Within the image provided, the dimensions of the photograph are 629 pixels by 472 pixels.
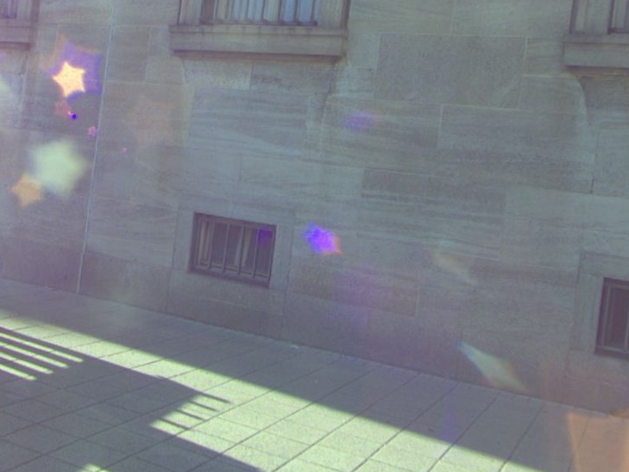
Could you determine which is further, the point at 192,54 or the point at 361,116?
the point at 192,54

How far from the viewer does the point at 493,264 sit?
22.4ft

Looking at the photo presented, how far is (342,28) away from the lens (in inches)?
283

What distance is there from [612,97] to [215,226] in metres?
3.44

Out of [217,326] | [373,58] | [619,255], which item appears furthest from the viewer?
[217,326]

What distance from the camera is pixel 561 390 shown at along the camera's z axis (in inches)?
262

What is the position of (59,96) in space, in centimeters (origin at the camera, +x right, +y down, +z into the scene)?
(-257, -136, 827)

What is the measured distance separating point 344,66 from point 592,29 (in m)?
1.86

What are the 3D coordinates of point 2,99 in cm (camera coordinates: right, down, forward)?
(-328, -137, 850)

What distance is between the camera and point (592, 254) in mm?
6602

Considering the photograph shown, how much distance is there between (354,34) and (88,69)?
270cm

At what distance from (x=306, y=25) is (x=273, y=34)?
1.07ft

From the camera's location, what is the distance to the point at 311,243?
731cm

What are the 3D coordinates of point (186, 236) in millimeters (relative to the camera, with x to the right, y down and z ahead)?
(-1179, 0, 7738)

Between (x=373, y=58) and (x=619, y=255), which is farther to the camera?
(x=373, y=58)

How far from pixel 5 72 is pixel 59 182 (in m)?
1.35

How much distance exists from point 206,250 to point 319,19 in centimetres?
228

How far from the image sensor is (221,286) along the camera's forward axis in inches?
298

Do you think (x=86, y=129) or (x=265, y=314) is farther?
(x=86, y=129)

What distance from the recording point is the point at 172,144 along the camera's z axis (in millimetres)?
7797

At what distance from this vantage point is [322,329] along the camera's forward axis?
726 cm

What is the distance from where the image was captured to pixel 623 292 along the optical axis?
668 centimetres

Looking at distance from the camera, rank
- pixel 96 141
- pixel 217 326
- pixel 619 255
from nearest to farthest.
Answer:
pixel 619 255
pixel 217 326
pixel 96 141
